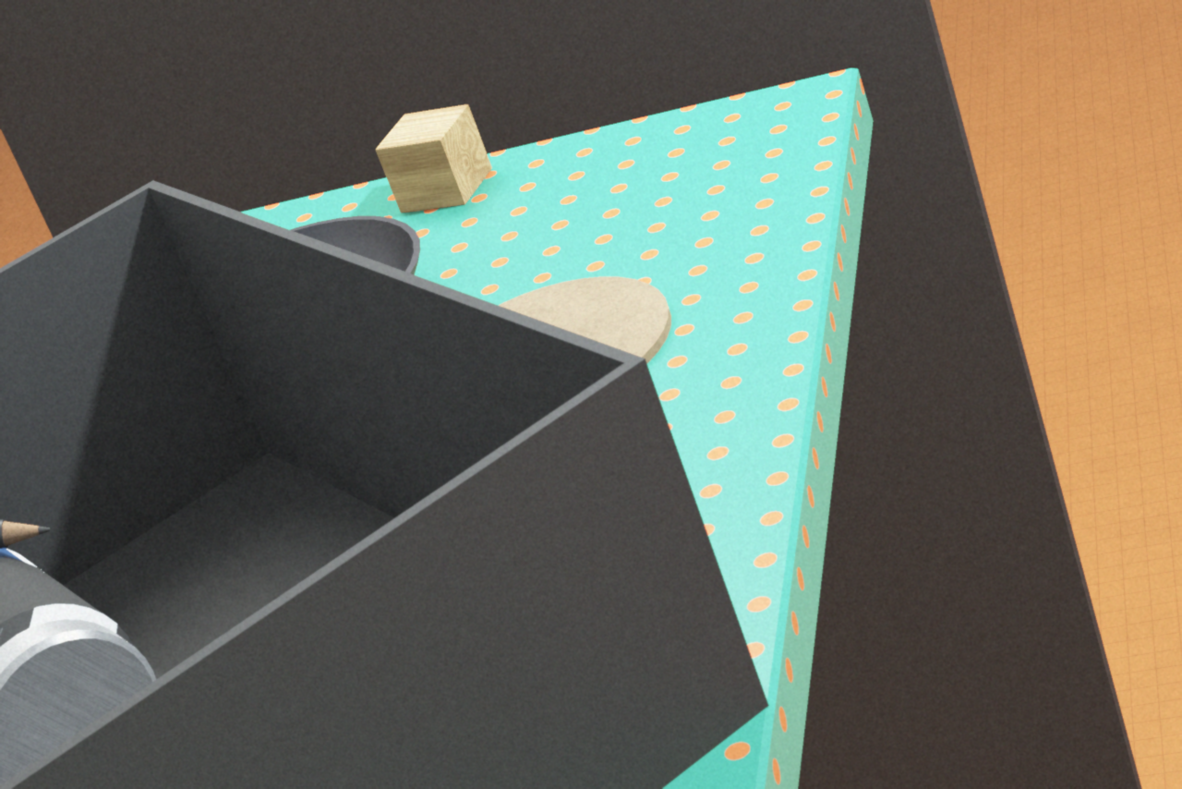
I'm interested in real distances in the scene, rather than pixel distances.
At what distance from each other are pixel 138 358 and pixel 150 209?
0.06 m

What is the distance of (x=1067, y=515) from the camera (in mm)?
1439

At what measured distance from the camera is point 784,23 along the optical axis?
4.218ft

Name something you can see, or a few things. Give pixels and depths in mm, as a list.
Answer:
- cube (434, 159): 1071 mm

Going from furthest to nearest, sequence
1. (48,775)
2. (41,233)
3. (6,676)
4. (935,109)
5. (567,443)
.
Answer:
(41,233) > (935,109) > (6,676) > (567,443) > (48,775)

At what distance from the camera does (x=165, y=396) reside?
89.7cm

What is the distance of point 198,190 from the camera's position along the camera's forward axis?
4.571 ft

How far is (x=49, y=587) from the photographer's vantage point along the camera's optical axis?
30.27 inches

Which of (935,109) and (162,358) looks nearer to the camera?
(162,358)

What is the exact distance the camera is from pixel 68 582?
89.1 cm

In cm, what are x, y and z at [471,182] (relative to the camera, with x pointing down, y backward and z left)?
(-9.5, -108.6, 5.4)

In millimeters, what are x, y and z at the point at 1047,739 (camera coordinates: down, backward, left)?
(216, -1513, -285)

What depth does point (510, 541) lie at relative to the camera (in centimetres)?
63.1

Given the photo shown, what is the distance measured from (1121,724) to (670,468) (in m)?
0.92

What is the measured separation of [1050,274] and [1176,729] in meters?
0.83

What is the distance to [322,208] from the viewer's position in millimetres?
1129

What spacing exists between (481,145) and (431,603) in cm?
50.5

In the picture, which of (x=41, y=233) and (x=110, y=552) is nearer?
(x=110, y=552)
